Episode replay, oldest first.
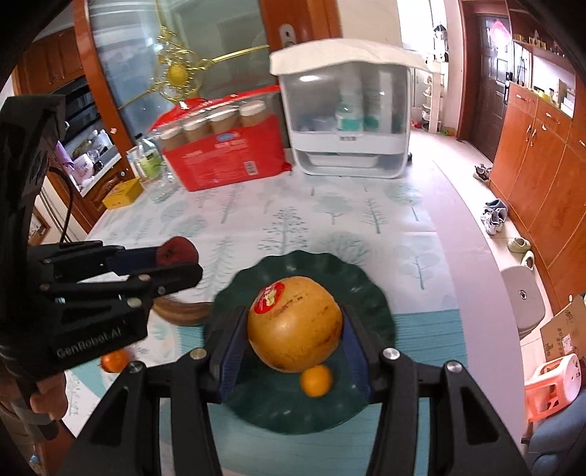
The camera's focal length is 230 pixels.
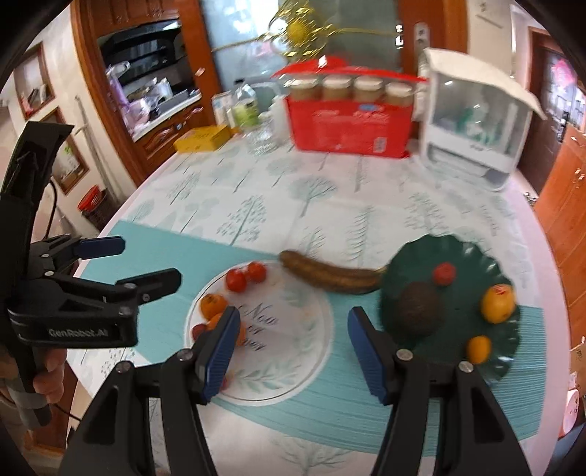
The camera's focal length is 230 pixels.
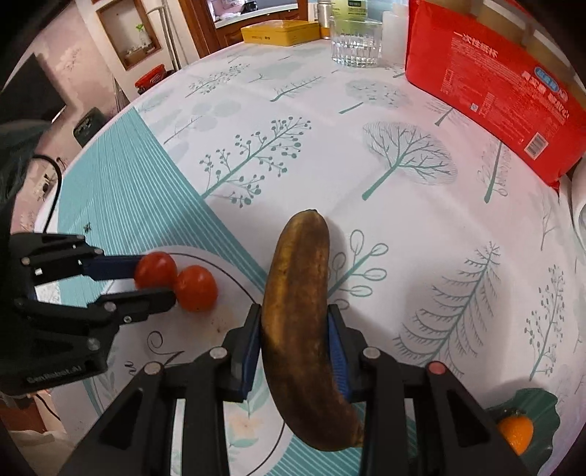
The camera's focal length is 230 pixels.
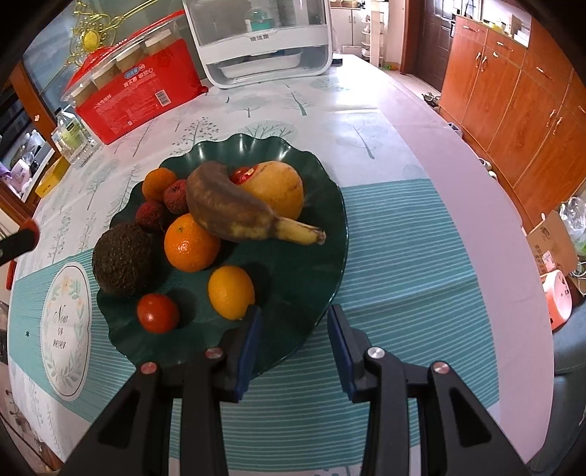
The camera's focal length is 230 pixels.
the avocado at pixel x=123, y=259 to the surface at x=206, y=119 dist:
277 millimeters
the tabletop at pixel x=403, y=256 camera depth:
164 millimeters
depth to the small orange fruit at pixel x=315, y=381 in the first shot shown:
205 millimeters
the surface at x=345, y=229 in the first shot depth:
375 millimeters
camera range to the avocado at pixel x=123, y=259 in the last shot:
135 millimeters
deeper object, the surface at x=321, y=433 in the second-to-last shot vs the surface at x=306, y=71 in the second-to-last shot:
the surface at x=306, y=71 in the second-to-last shot
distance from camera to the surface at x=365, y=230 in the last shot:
178 millimeters
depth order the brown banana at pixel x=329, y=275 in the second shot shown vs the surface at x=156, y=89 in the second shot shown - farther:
the surface at x=156, y=89 in the second shot shown
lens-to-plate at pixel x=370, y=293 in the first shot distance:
268 millimeters
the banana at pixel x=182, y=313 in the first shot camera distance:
281 millimeters
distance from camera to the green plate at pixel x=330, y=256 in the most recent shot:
145 millimeters
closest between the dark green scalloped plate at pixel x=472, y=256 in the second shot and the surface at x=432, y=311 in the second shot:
the surface at x=432, y=311 in the second shot
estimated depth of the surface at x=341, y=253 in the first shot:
344 millimeters
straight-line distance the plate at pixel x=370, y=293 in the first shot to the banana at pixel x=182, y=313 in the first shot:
257 millimeters
